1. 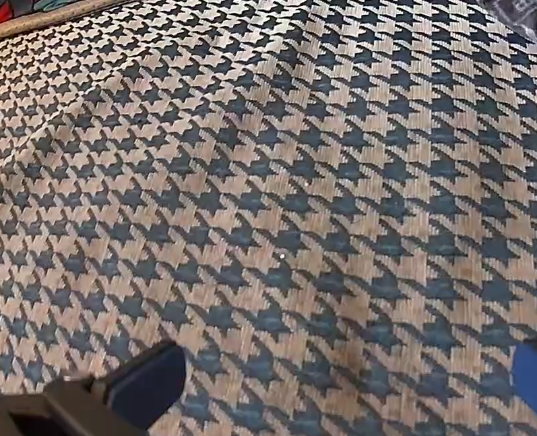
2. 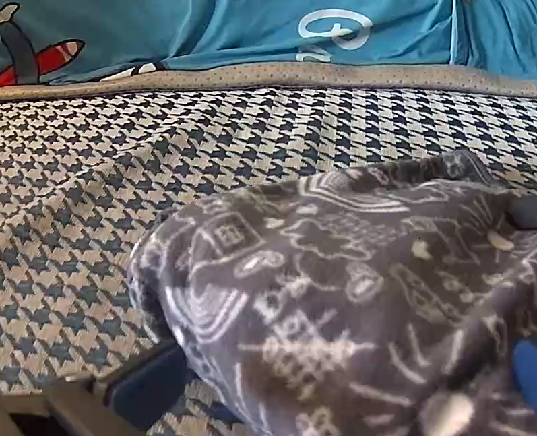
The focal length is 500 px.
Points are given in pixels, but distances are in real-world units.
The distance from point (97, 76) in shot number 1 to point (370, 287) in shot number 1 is 284 mm.
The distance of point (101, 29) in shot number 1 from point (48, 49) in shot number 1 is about 59 mm.
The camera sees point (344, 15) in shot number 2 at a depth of 503 mm.
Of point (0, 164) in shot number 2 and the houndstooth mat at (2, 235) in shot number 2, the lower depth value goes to the houndstooth mat at (2, 235) in shot number 2.
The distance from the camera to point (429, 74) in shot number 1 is 280 mm.
